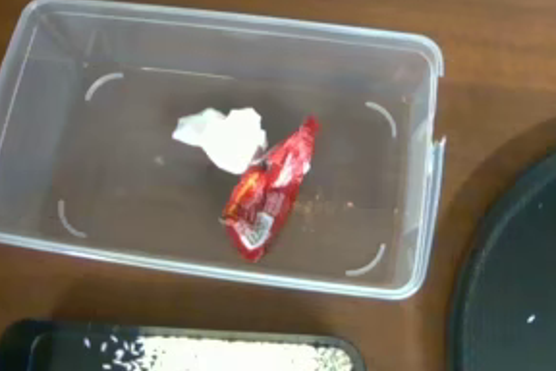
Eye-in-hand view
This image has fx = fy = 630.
open gripper how much for the red wrapper? A rough figure will do.
Answer:
0.04 m.
